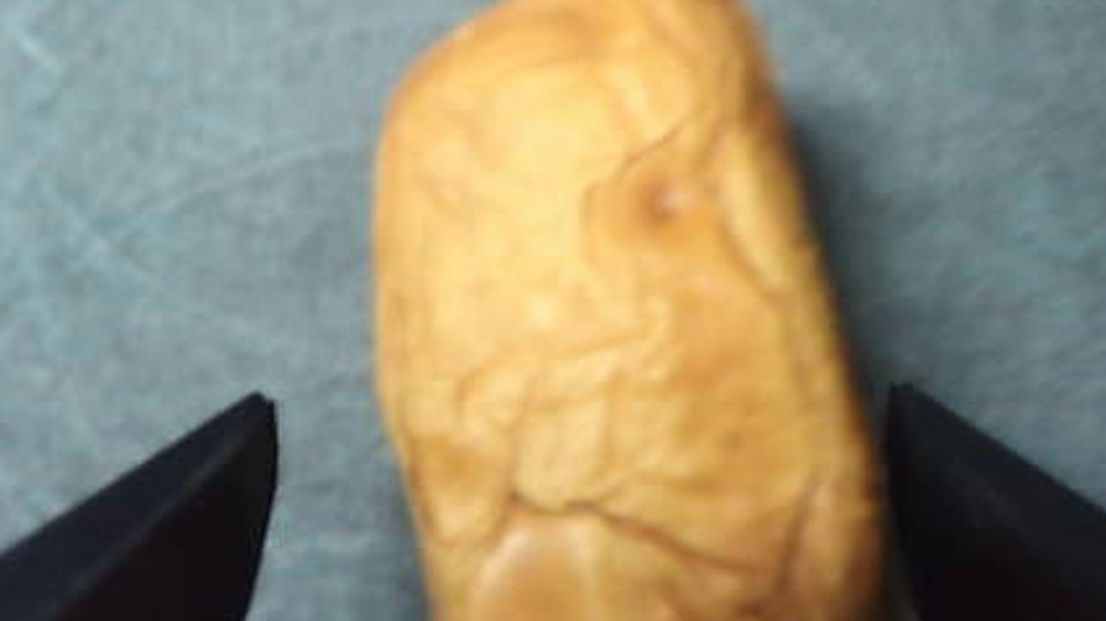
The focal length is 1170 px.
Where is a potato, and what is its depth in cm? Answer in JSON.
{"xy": [624, 390], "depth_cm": 10.5}
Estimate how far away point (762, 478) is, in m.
0.103
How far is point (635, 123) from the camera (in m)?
0.114
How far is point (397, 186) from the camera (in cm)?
12.0
